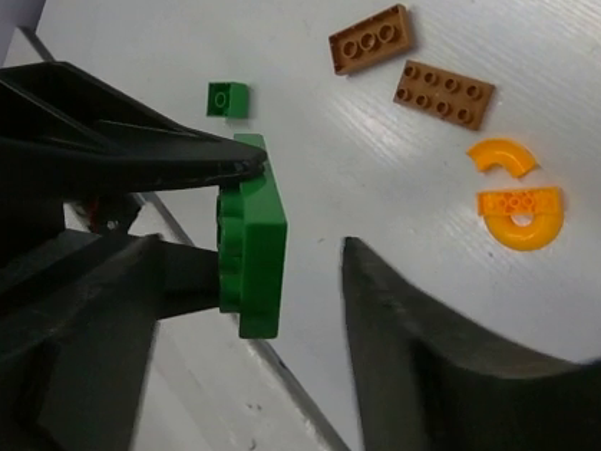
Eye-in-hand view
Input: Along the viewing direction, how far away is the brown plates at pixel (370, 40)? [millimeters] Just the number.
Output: 415
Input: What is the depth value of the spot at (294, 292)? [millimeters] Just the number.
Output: 485
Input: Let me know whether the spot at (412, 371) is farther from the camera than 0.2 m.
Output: no
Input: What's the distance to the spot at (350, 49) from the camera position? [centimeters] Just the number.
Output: 42.6
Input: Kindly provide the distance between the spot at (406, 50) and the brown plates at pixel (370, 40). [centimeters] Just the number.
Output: 3.0
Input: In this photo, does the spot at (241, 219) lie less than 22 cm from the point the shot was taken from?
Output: yes
